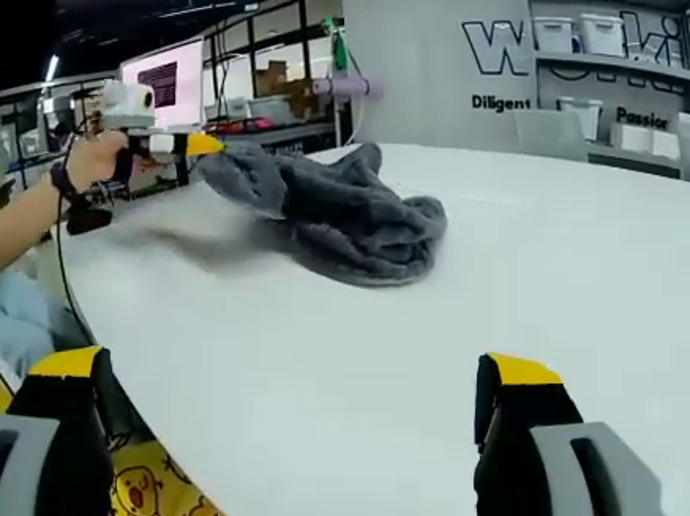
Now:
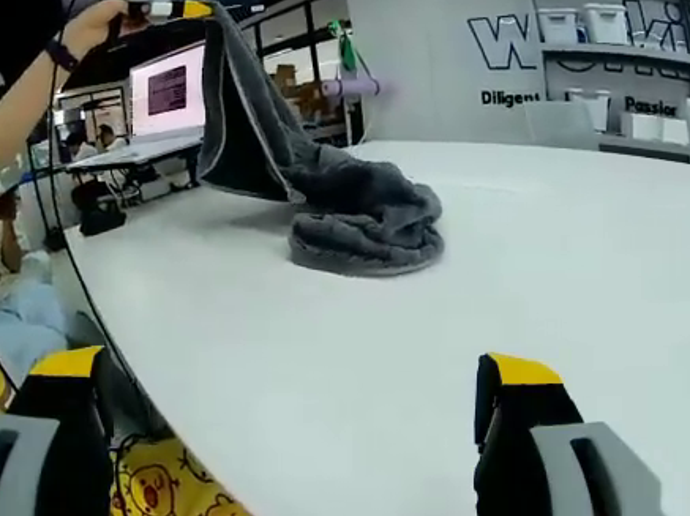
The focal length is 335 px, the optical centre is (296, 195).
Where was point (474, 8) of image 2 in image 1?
[469, 12]
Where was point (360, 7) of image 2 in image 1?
[355, 6]
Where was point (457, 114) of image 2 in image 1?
[447, 117]
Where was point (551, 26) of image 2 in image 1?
[546, 34]
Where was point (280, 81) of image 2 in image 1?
[271, 77]
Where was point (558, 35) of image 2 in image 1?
[552, 43]
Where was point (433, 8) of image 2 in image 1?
[428, 11]
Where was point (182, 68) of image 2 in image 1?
[173, 65]
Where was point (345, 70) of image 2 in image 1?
[336, 68]
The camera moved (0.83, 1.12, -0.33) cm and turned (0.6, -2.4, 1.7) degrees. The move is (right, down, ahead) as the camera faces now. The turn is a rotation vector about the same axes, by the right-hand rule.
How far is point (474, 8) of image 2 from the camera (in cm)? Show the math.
Match in image 1: (469, 12)
Lens distortion: too large to triangulate
Estimated depth ≈ 207.9 cm
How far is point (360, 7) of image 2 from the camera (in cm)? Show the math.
Match in image 1: (355, 6)
Lens distortion: too large to triangulate
Estimated depth ≈ 271.3 cm
